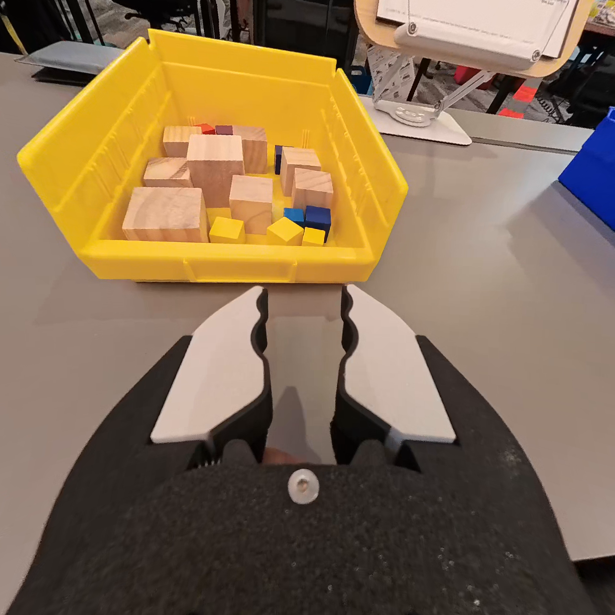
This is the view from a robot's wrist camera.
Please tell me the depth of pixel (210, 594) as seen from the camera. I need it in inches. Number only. 1.5
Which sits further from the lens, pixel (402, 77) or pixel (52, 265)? pixel (402, 77)
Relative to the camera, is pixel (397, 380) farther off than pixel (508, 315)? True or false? false
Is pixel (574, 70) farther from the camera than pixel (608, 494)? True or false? true
